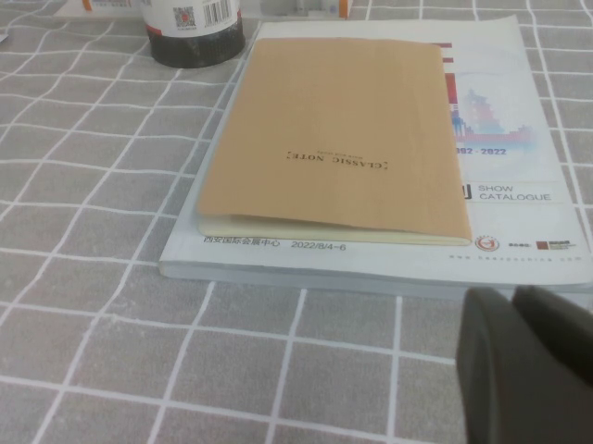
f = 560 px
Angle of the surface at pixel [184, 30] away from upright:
1 deg
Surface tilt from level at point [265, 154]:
3 deg
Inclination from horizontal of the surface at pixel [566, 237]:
1 deg
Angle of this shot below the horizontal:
42 deg
